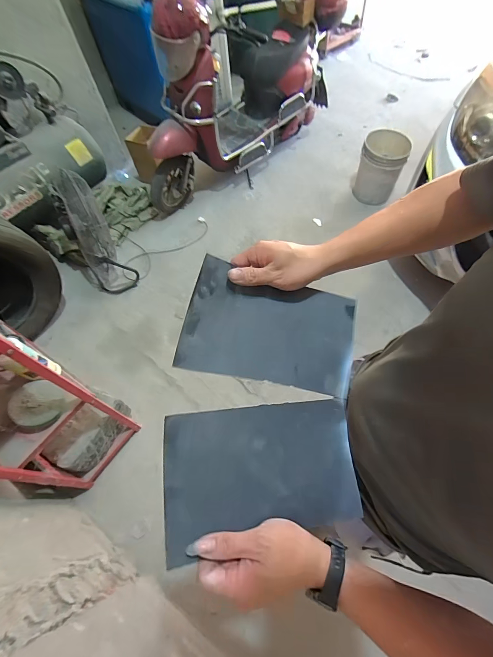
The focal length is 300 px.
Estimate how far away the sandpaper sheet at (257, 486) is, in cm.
34.9
